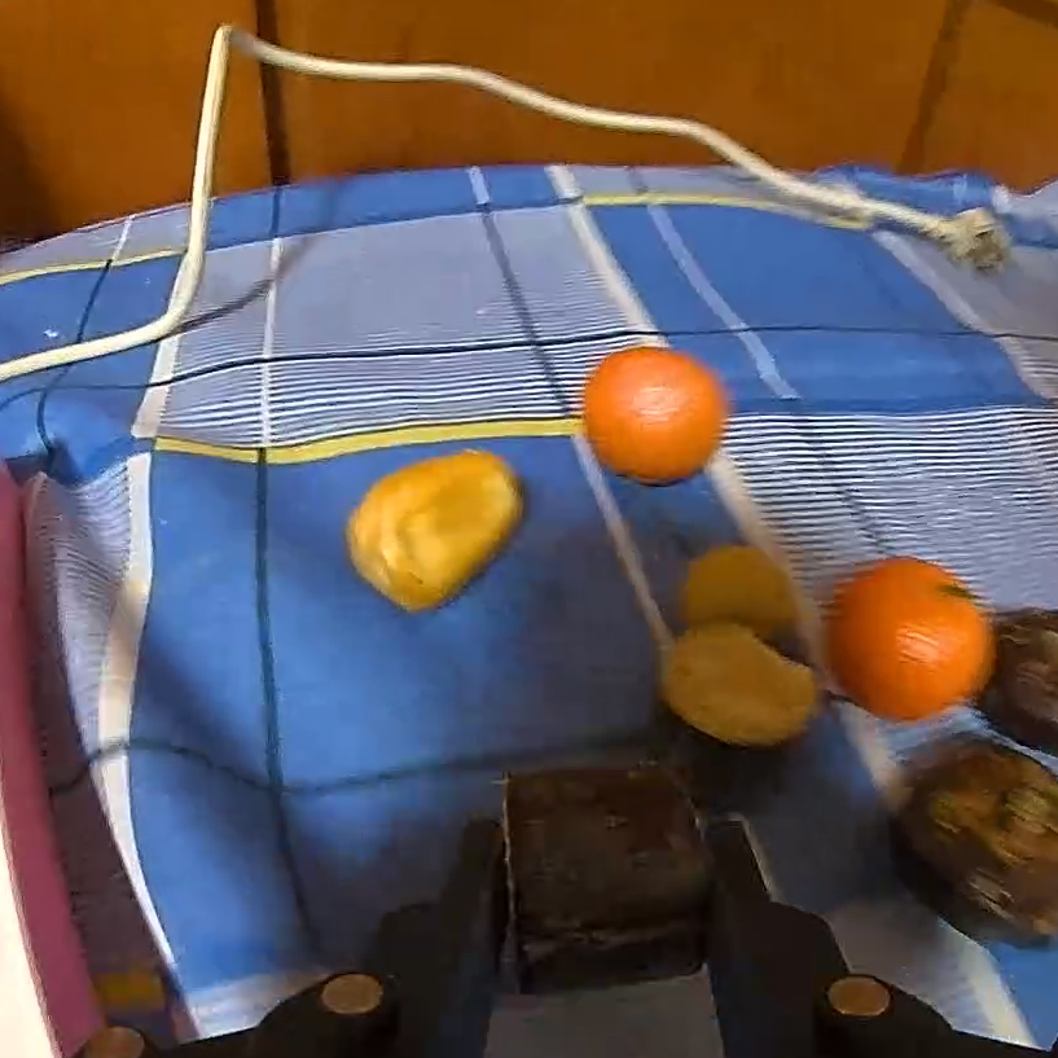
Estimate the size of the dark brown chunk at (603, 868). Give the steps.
Real size ≈ 3.3 cm
Endpoints: (594, 765), (615, 986)
Size in the image = √((615 − 594)² + (986 − 765)²) = 222 px
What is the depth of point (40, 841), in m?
0.121
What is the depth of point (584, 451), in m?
0.232
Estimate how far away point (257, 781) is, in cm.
15.1
